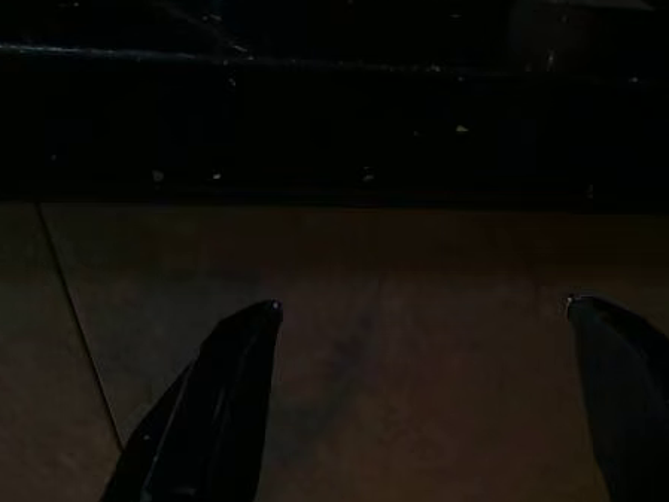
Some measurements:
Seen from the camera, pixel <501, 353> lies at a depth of 30.9 centimeters.
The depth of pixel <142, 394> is 31.9 centimeters.
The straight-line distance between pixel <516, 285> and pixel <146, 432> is 22.4 centimeters.
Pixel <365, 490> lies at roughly 40.2 centimeters from the camera.
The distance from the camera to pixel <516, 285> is 27.5 centimeters.
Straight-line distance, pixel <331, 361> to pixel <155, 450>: 23.6 centimeters.
